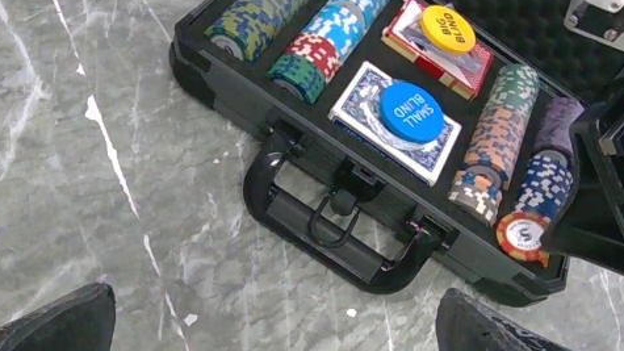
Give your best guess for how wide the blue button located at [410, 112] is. 5.0 cm
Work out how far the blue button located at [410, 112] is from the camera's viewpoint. 39.9 cm
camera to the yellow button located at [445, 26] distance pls 45.8 cm
